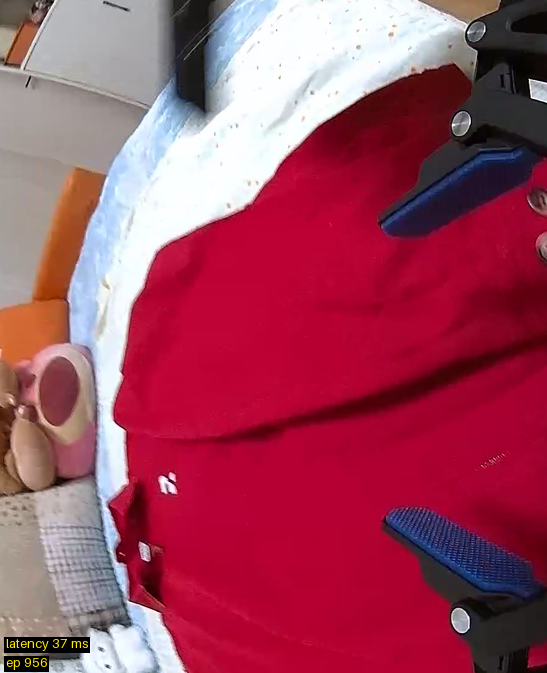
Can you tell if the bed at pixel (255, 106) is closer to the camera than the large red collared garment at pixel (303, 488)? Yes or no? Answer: no
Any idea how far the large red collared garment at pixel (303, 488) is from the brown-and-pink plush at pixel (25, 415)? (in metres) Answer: 0.700 m
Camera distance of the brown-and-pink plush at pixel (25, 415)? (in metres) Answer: 0.654 m
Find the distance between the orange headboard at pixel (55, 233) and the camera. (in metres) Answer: 0.873 m
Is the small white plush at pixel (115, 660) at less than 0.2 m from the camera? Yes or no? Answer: no
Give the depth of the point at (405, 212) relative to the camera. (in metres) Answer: 0.094 m
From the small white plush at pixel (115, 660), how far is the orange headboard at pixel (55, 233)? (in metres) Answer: 1.025 m
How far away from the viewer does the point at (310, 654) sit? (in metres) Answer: 0.201 m
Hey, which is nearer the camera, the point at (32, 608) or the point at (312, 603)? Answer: the point at (312, 603)
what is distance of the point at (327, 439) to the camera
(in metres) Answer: 0.224 m
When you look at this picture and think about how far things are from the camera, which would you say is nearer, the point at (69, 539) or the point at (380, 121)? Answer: the point at (380, 121)
